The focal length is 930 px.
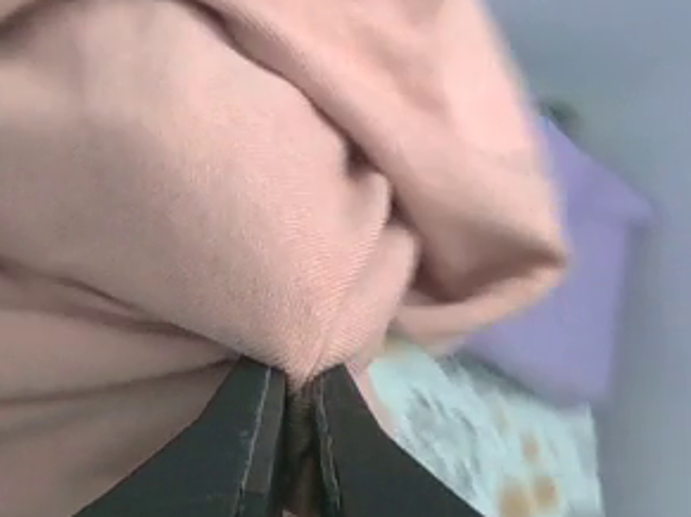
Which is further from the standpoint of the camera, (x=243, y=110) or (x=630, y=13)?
(x=630, y=13)

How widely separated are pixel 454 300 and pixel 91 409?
6.8 cm

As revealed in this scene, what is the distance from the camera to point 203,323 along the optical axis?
0.448ft

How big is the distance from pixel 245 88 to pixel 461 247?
47 millimetres

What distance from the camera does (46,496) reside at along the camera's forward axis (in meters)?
0.16

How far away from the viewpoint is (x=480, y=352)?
29.35 inches

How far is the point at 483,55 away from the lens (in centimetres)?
17.4

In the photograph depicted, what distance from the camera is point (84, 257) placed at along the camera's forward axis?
14.5 centimetres

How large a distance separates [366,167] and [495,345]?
1.961 ft

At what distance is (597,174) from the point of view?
846 millimetres

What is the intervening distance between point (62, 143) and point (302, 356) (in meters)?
0.05

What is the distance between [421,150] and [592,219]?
0.72 meters

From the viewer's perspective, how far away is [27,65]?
0.15 meters

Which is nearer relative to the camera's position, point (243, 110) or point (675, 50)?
point (243, 110)

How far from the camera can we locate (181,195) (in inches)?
5.39

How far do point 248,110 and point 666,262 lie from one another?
29.89 inches

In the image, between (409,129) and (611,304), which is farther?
(611,304)

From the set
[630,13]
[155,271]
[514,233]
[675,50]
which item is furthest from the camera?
[675,50]

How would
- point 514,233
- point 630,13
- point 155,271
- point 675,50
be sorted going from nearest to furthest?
point 155,271
point 514,233
point 630,13
point 675,50

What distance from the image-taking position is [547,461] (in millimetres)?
787

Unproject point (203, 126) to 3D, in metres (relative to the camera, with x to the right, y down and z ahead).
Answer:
(-0.022, -0.020, 0.141)

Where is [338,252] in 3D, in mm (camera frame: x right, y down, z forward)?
(-1, -1, 140)

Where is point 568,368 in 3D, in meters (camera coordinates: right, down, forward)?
(0.185, 0.092, 0.783)
